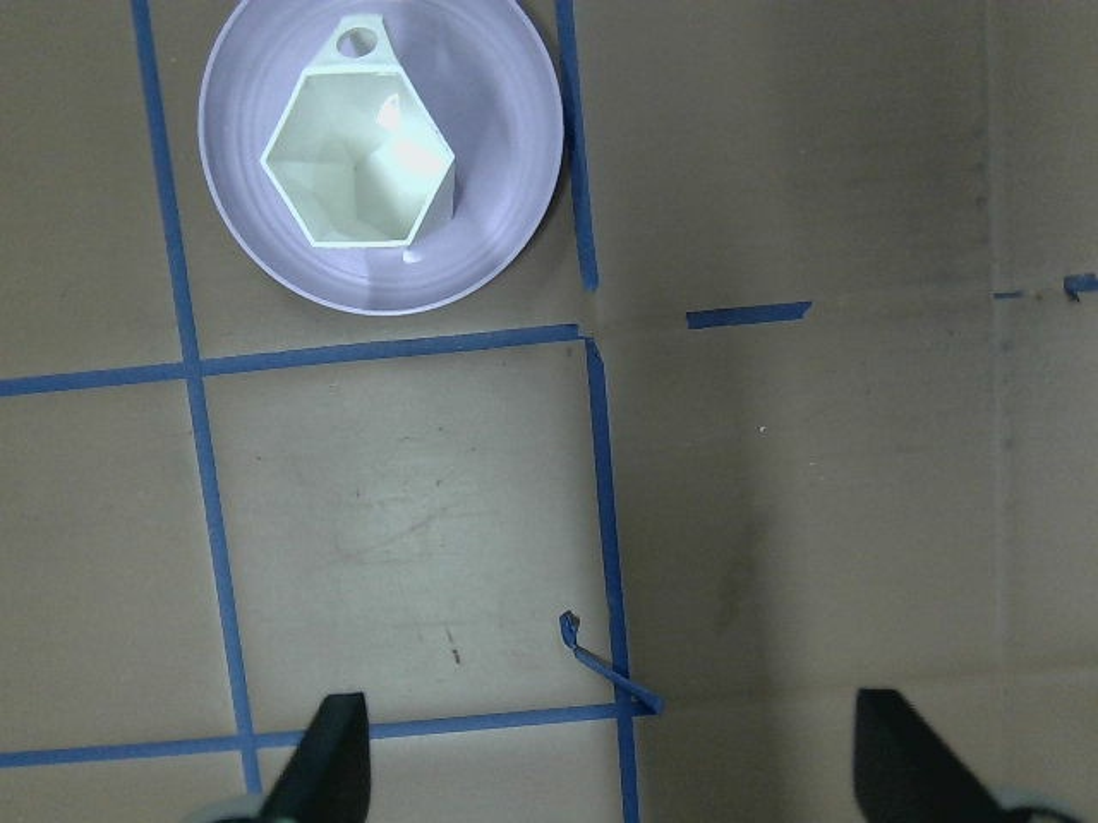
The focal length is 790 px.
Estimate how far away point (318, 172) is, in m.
0.450
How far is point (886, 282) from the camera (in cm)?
46.5
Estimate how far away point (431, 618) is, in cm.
49.3
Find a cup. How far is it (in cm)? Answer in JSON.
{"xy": [357, 158], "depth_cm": 45.4}
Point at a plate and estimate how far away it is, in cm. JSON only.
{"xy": [506, 225], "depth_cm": 45.4}
